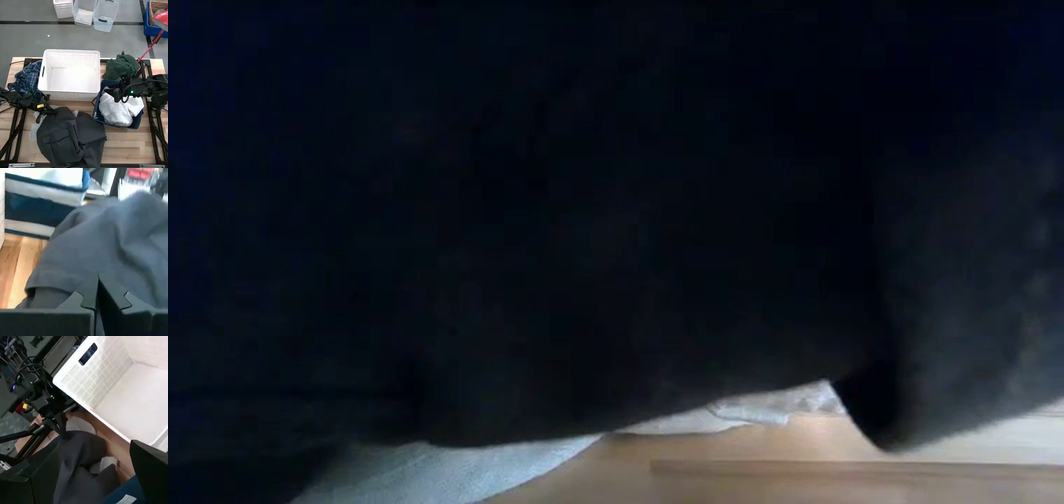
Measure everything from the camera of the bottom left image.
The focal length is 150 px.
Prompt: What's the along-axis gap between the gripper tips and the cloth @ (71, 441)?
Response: Roughly 32.5 cm ahead of the tips.

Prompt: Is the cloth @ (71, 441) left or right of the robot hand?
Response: left

